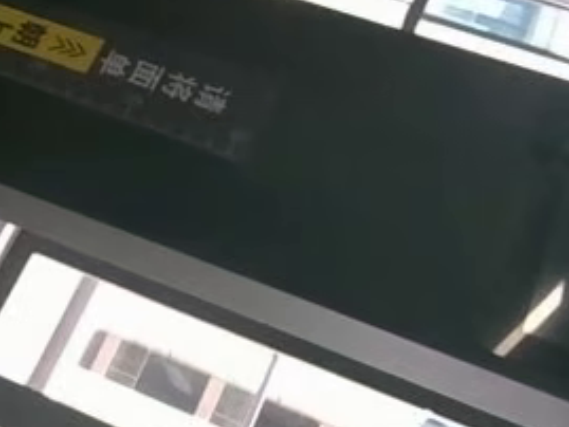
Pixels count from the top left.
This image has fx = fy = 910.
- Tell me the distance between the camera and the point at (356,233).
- 37.6 cm, roughly.
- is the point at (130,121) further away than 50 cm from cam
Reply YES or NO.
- NO
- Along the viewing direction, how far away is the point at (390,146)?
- 39.4 cm or so.
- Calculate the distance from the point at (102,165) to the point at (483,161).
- ~15.1 cm
